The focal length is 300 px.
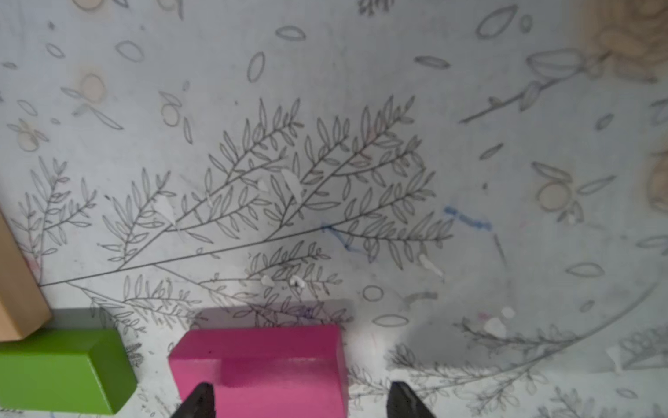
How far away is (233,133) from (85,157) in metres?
0.055

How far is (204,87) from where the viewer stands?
0.282ft

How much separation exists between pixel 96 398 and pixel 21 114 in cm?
10.1

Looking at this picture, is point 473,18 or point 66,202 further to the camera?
point 66,202

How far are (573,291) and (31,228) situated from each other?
188mm

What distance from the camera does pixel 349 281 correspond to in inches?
3.87

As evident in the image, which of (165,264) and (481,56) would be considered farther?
(165,264)

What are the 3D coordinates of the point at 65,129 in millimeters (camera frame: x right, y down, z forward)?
(-90, -25, 92)

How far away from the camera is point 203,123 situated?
0.290 feet

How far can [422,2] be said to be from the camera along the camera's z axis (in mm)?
78

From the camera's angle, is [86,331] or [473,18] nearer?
[473,18]

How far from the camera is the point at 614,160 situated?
0.085 metres

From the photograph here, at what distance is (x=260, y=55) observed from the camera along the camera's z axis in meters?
0.083

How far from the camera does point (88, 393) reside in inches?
4.02

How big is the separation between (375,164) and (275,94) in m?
0.034

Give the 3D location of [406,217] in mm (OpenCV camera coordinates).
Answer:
(21, 3, 92)

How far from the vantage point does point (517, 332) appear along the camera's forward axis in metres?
0.099

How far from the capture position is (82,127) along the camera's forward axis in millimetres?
91

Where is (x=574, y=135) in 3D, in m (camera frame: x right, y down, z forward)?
(0.060, -0.017, 0.084)

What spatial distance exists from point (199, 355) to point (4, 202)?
9.5 cm

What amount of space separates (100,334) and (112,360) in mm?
11
